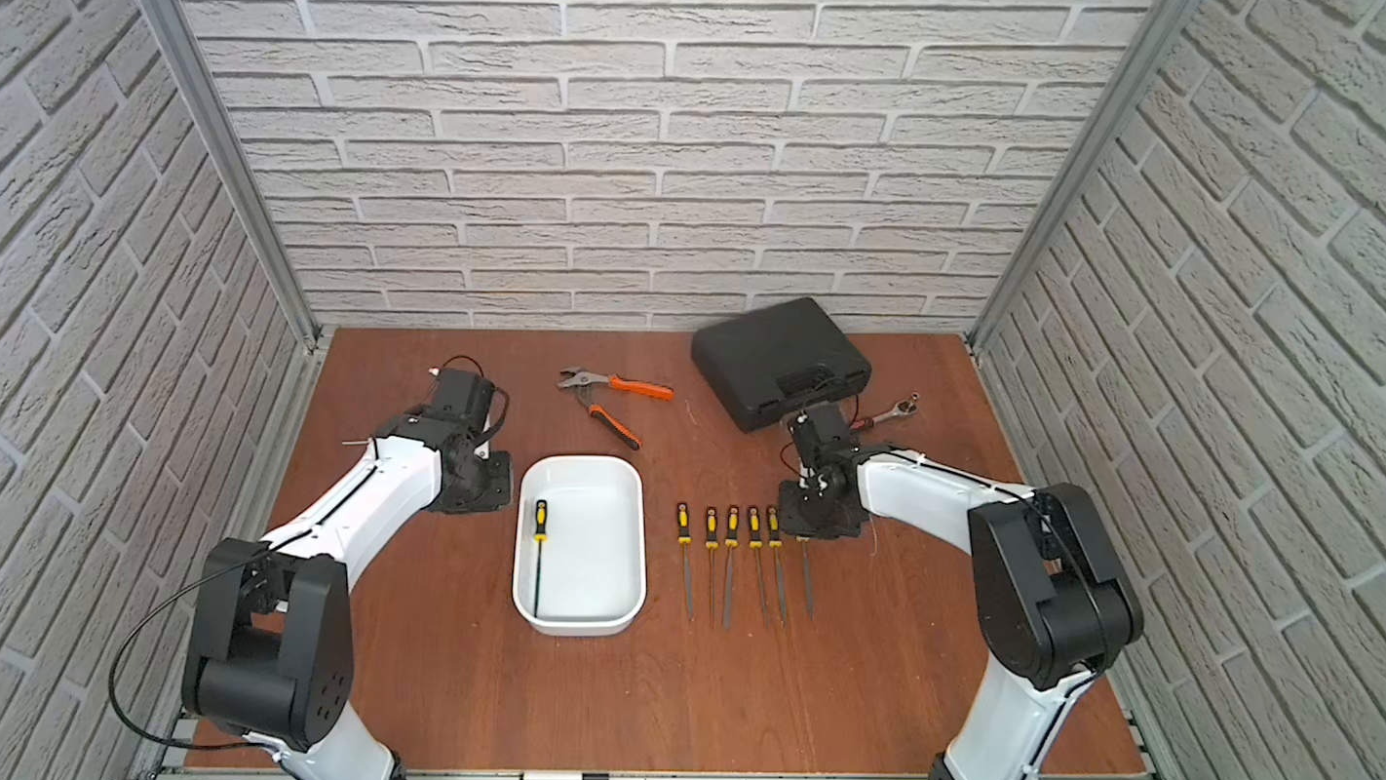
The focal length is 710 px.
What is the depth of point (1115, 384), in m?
0.94
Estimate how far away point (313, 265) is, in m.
1.17
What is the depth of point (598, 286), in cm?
119.7
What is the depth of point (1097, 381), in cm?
98.1
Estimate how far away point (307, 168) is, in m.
1.03
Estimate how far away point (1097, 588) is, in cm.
51.8
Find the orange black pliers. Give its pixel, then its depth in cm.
(583, 380), 115.0 cm
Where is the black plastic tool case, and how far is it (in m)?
(764, 365), 1.127 m
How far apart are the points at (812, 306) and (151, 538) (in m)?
1.02
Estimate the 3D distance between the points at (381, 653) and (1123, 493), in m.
0.98
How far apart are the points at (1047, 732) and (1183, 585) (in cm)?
40.8
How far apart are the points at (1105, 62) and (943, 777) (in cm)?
89.0
